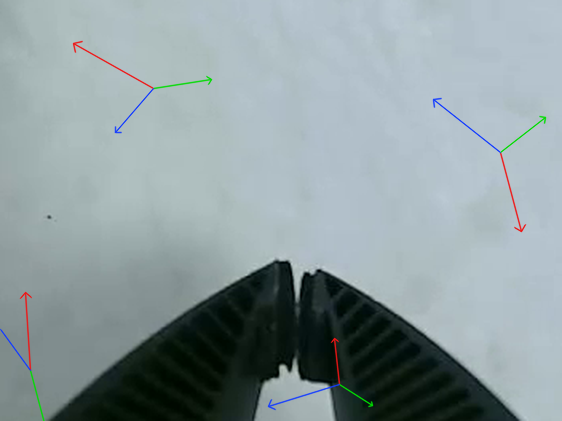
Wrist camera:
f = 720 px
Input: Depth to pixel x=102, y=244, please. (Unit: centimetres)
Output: Looks like 17.2cm.
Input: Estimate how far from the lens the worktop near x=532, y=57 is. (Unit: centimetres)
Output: Around 16.5cm.
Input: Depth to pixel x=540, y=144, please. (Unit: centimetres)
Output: That's 16.4cm.
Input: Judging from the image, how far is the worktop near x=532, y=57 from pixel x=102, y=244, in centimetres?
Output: Somewhere around 10.9cm.
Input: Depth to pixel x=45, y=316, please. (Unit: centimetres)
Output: 17.2cm from the camera.
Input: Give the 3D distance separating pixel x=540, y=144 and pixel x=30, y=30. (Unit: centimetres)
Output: Looks like 12.4cm.
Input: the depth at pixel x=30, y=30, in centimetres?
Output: Depth: 17.7cm.
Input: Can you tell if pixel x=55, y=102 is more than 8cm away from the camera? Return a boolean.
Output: true
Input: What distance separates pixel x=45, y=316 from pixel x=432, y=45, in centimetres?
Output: The distance is about 11.0cm.
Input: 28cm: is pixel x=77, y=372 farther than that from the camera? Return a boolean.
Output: false
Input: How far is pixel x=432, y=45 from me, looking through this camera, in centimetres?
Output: I'd say 16.8cm.
